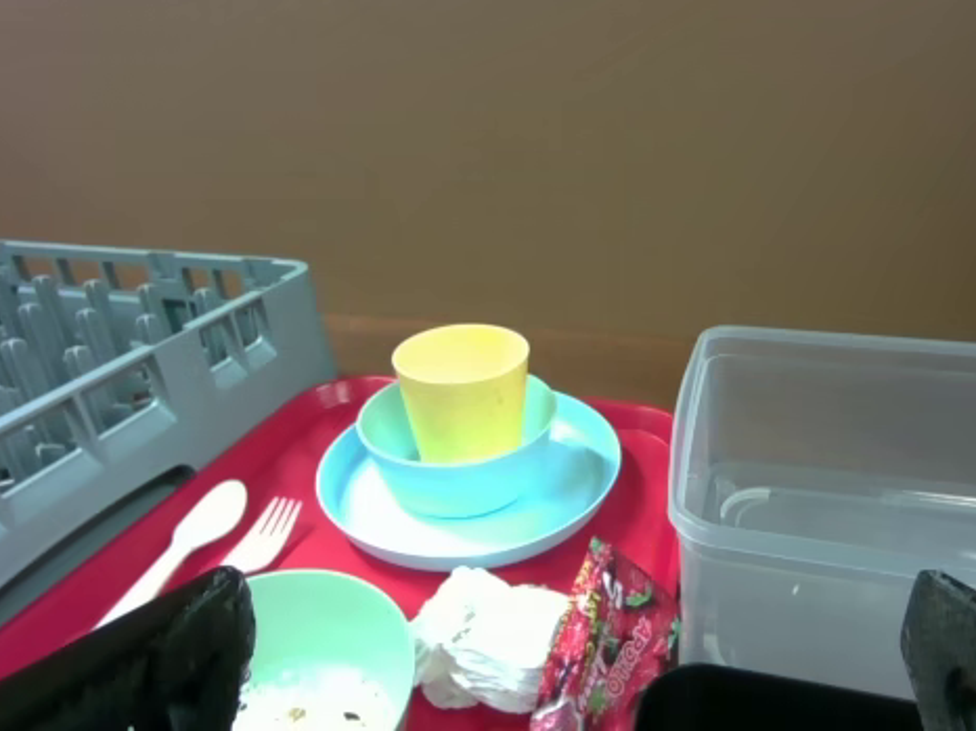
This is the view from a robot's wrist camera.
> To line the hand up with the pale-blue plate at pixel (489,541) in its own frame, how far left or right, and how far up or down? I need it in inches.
left by 2.0 in, then down by 7.0 in
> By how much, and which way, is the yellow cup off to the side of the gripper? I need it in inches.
left by 2.7 in
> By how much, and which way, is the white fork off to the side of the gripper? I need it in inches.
left by 7.0 in
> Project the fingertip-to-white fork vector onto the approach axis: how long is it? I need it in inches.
around 8.5 in
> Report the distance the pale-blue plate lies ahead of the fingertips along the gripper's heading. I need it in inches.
around 8.8 in
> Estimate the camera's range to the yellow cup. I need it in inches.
around 15.2 in
